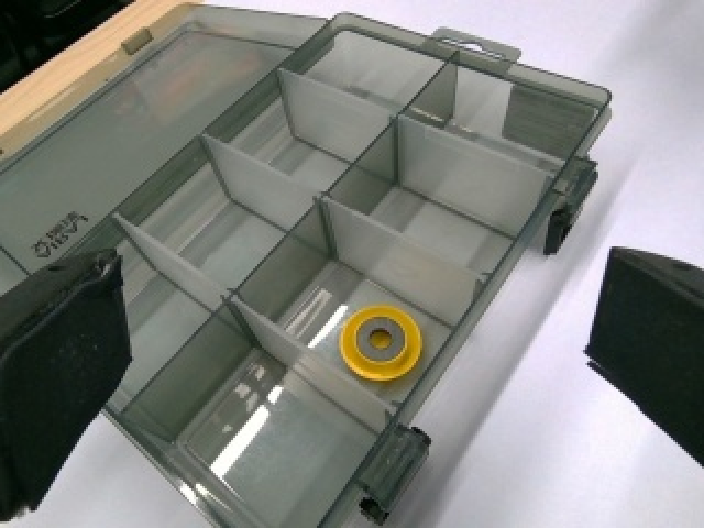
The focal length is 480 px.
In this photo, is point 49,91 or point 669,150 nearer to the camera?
point 669,150

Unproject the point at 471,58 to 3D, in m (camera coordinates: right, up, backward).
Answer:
(0.051, 0.088, -0.206)

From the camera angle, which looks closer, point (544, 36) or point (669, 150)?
point (669, 150)

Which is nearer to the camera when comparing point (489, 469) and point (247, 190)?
point (489, 469)

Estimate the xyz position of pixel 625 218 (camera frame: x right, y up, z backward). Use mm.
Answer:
(113, 19, -202)

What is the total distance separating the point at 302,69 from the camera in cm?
22.7

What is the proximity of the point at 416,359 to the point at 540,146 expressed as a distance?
0.379ft

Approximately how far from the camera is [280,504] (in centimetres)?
15.4

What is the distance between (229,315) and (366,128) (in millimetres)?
102

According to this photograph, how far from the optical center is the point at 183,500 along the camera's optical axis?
0.518 feet

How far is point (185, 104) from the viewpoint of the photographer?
0.269 m

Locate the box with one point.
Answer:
(300, 254)

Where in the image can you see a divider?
[300,350]

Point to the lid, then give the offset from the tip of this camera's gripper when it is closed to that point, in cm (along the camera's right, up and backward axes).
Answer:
(113, 166), offset (-13.1, 5.4, -13.6)

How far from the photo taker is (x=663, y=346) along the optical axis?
0.078 meters

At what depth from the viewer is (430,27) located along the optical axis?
0.286 m

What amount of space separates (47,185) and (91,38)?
18.8 cm

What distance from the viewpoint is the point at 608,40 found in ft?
0.865

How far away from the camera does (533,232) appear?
16.6cm

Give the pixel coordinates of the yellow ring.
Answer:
[383,342]

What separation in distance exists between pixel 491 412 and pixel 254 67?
0.229 metres
